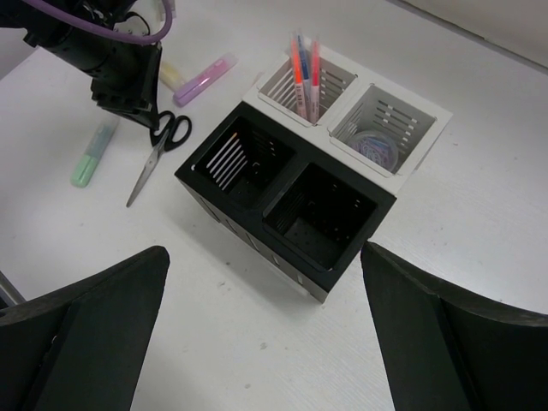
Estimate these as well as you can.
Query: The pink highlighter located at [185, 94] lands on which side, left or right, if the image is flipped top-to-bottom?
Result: left
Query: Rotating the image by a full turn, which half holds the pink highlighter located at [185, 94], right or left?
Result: left
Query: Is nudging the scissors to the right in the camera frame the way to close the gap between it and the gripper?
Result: yes
